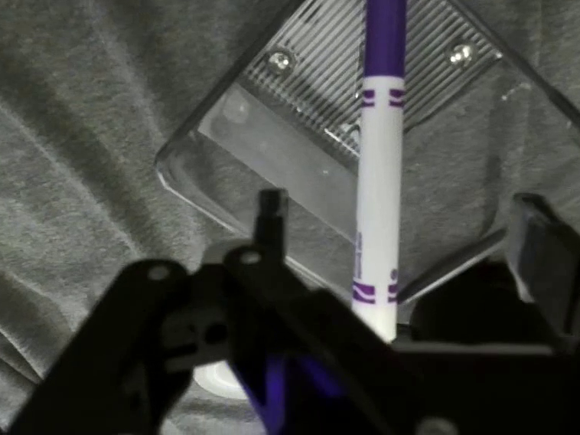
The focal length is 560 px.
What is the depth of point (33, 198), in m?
0.292
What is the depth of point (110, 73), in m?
0.246
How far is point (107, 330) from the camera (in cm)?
9.5
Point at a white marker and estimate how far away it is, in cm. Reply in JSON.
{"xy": [382, 137], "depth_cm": 19.2}
